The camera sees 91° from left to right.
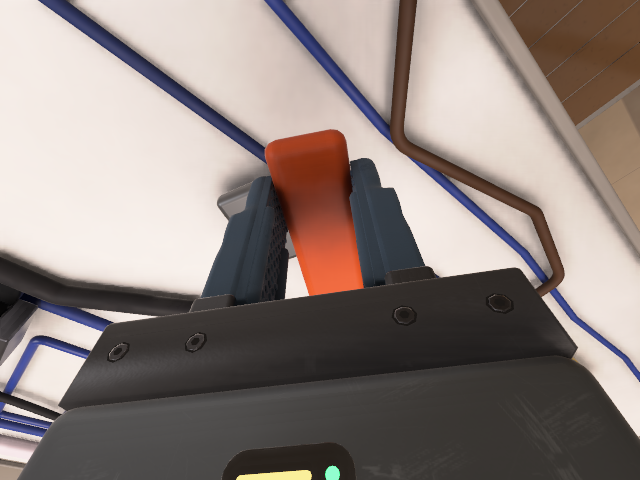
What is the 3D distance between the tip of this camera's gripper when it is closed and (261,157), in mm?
108

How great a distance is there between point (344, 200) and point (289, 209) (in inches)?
1.00

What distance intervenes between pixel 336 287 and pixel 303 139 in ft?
0.281

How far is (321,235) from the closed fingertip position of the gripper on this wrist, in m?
0.021

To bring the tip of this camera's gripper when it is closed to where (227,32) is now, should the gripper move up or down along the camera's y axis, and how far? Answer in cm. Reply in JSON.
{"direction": "up", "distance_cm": 10.9}

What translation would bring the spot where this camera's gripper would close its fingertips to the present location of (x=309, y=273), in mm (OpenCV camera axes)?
(-4, 41, 17)

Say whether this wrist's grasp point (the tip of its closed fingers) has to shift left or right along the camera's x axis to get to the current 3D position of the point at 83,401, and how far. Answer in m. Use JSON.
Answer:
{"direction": "left", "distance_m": 0.044}

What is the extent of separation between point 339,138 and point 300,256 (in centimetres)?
6.4

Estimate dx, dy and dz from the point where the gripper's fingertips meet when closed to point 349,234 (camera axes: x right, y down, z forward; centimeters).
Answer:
(1.6, 2.0, 0.1)

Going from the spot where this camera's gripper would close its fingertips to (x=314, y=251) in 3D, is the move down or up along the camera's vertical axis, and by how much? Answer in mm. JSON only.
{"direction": "down", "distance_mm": 28}

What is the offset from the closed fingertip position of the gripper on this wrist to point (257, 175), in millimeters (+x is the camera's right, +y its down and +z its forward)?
(-50, -31, 108)

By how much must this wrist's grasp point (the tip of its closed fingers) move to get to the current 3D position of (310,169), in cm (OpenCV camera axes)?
(-0.2, -0.7, -2.1)

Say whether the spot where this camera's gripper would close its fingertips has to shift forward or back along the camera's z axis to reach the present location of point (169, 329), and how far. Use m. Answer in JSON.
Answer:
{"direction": "back", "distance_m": 0.082}

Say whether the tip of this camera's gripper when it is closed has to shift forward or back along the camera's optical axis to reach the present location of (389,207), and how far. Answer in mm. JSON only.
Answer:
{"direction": "back", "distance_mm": 46}

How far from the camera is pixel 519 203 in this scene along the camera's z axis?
0.854ft

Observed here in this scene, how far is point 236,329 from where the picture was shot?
66 millimetres

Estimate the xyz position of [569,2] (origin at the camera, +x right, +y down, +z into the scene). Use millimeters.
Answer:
(536, -510, 672)

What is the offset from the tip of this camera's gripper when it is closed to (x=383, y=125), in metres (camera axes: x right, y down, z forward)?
(0.048, -0.061, 0.077)

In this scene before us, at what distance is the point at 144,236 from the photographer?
299mm

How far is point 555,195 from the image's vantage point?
276 millimetres
